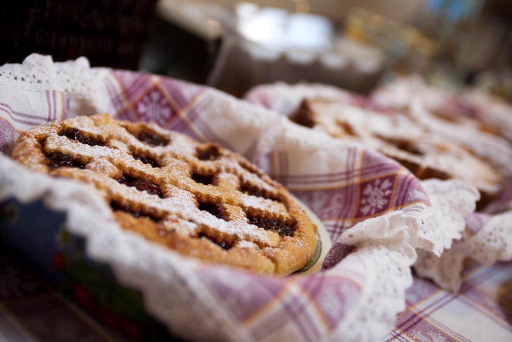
- Nearer to camera: the crumbly pastry crust at <177, 190>, or the spot at pixel <129, 241>?
= spot at pixel <129, 241>
- what depth is the spot at pixel <310, 176> at
I need it in meters. Just the number.
= 0.596
- Q: distance between the crumbly pastry crust at <177, 190> and the spot at pixel <174, 124>, in meters? Just the number.
= 0.151
- How far is the spot at pixel <421, 290> to the spot at pixel <129, 241>, in meters? Just the number.
= 0.313
- camera to the spot at pixel <421, 290> distance pls
I need it in meters. Just the number.
= 0.563
